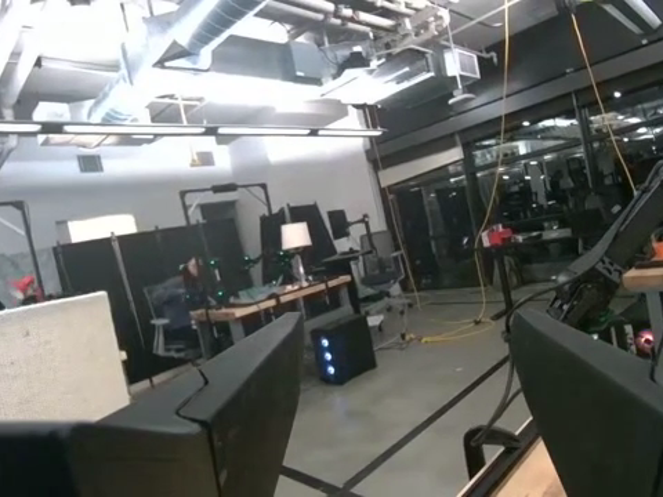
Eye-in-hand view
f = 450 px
At what distance from the camera does pixel (401, 464) appear in feet? Format: JSON
=> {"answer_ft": 8.1}
From this vantage point, how far off is pixel (522, 238) in feet? Format: JSON
=> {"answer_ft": 15.3}
What depth does the camera see pixel (49, 192) at in feet? Format: JSON
=> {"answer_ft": 14.6}
Need to know the nearer one: pixel (227, 460) or pixel (427, 457). Format: JSON
=> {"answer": "pixel (227, 460)"}
I want the depth gap: how far behind pixel (445, 439) is pixel (362, 123) in feet? Format: JSON
=> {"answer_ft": 9.7}
